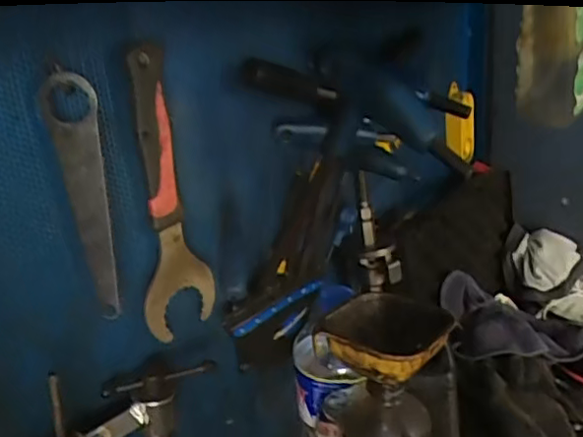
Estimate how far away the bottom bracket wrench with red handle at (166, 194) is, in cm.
50.0
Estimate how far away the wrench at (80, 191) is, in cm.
43.9
